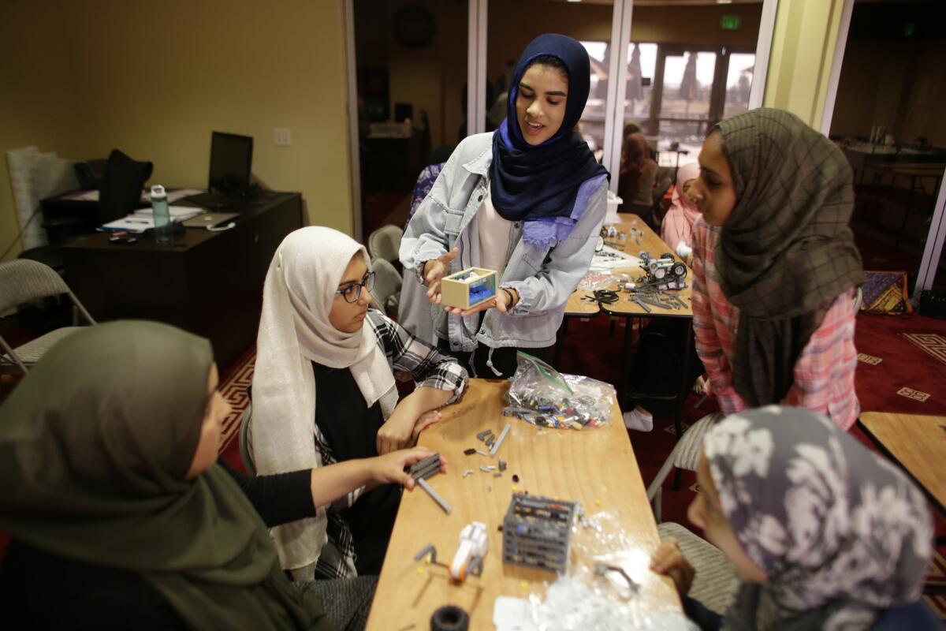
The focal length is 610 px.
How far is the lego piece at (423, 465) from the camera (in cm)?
141.1
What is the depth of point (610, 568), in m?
1.144
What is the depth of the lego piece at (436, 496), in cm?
133.3
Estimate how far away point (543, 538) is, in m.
1.145
